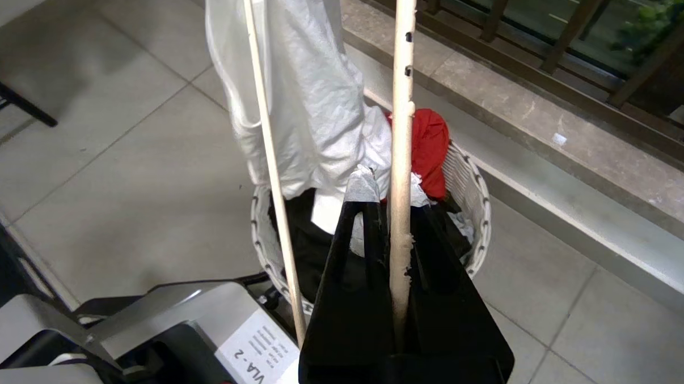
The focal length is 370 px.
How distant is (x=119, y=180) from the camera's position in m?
0.988

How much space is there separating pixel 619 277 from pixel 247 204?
83.3cm

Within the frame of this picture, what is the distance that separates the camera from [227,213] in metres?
0.909

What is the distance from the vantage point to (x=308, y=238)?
533mm

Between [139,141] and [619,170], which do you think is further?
[139,141]

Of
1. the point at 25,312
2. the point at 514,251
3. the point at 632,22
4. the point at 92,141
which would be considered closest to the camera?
the point at 25,312

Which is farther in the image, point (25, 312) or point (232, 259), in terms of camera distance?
point (232, 259)

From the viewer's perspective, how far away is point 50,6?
4.138ft

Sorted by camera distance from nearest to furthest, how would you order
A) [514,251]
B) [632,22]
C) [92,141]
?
[632,22] < [514,251] < [92,141]

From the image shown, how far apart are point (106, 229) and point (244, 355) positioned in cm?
61.2

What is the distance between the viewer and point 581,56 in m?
0.617

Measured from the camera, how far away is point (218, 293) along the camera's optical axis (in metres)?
0.620

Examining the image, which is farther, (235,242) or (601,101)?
(235,242)

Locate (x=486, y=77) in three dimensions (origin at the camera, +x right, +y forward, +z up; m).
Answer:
(0.280, 0.696, 0.220)

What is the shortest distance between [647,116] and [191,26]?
1181 millimetres

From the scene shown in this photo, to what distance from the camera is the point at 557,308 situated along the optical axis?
2.316 ft

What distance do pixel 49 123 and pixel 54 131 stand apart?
1.06 inches

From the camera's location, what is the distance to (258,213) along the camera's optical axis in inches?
23.16

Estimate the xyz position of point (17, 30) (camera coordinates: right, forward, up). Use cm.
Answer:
(-107.9, 124.3, 53.6)

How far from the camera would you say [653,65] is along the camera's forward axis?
1.724 feet

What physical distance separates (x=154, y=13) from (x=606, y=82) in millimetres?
1259

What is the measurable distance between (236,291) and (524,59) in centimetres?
65.8

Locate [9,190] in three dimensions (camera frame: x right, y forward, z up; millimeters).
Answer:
(-920, 1034, 5)
